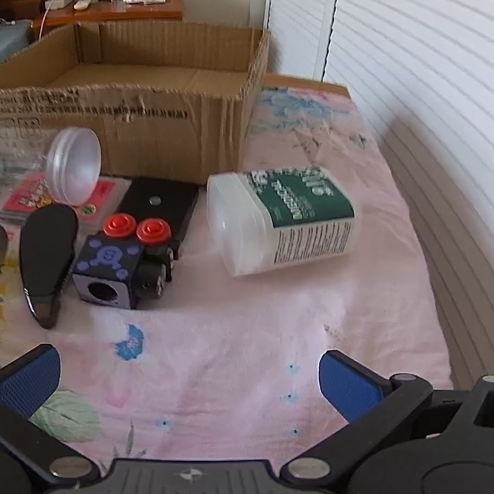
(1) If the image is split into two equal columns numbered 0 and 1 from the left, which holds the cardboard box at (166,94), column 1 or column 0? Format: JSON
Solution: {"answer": "column 0"}
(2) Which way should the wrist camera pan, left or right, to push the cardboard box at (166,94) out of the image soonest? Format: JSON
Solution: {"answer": "right"}
